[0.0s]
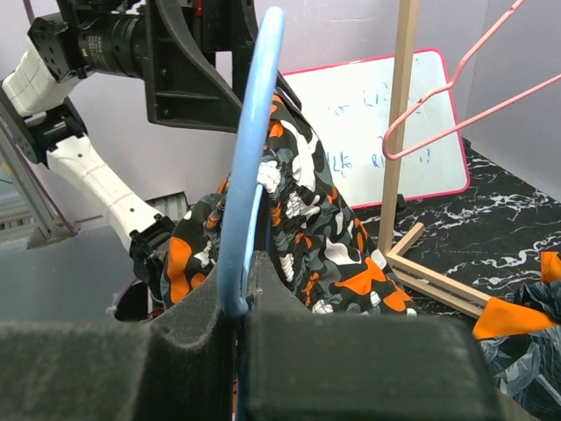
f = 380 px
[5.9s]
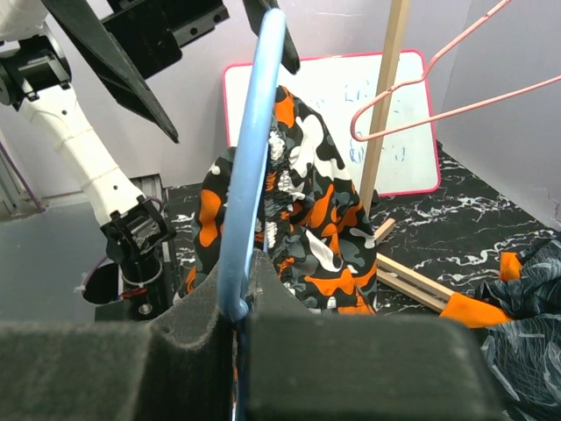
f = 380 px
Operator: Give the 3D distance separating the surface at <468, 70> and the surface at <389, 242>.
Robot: 49.5 cm
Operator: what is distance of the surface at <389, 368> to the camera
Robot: 3.1 cm
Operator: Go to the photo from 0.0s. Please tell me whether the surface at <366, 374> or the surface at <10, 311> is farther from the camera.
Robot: the surface at <10, 311>
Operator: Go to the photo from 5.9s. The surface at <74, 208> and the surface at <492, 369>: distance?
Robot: 79.8 cm
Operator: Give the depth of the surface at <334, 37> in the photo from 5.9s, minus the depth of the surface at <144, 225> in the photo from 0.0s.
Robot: 26.1 cm
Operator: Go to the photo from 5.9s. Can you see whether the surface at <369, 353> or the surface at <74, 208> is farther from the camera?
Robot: the surface at <74, 208>
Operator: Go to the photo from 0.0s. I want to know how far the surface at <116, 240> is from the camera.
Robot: 78.7 cm
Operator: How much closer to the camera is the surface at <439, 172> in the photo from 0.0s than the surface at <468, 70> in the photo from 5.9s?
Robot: 15.9 cm
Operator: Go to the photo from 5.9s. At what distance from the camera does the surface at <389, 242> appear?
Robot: 71.5 cm
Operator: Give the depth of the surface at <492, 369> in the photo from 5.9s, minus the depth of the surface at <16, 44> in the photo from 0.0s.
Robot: -16.1 cm
